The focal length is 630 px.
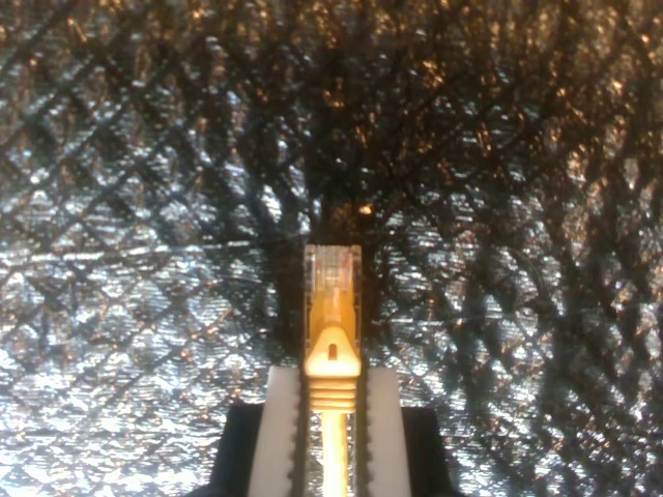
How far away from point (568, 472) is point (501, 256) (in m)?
0.074

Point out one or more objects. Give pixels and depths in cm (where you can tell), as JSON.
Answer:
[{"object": "cable", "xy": [332, 312]}, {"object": "black mat", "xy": [125, 207], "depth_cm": 12.1}]

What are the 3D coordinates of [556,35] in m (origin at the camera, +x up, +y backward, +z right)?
(0.038, -0.114, 0.039)

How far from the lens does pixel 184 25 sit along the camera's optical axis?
106mm

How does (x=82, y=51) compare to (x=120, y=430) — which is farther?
(x=120, y=430)

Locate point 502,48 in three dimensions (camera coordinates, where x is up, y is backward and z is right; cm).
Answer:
(3.5, -11.4, 2.9)

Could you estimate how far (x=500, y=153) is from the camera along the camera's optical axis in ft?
0.403

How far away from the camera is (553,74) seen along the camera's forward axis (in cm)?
11.7

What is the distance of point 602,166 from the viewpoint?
126 millimetres

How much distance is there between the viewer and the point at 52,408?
0.472ft

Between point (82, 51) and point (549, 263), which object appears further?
point (549, 263)

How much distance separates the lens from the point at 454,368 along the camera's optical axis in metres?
0.150

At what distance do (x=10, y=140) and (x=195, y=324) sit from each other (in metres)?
0.051

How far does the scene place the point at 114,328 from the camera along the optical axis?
135 mm

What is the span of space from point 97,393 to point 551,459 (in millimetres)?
116

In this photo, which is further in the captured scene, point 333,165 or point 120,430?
point 120,430

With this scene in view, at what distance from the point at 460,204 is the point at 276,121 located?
41 millimetres

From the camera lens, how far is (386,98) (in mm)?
116
